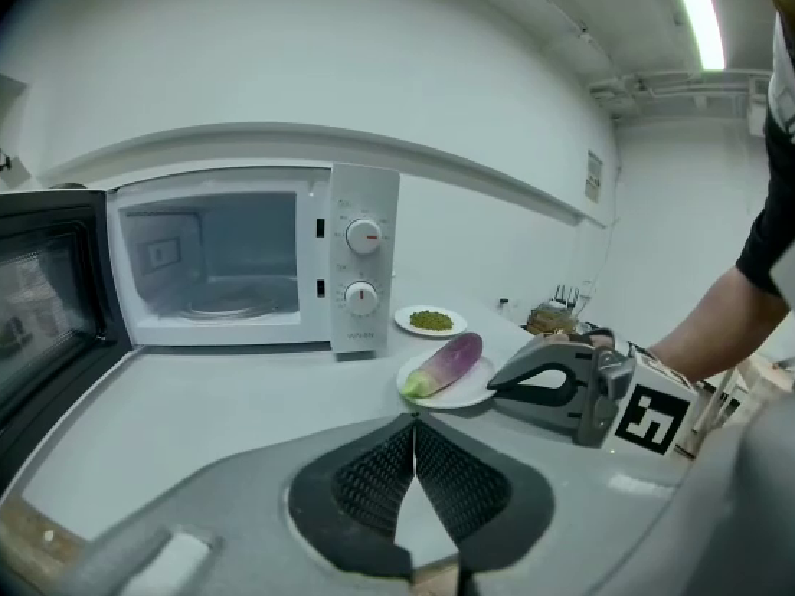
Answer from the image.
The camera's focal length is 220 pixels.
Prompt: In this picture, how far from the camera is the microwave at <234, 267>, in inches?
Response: 17.3

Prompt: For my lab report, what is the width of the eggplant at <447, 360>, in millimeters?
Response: 41

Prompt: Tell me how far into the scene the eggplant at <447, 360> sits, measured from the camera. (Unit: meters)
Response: 0.248

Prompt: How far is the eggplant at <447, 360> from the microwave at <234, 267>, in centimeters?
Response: 54.6

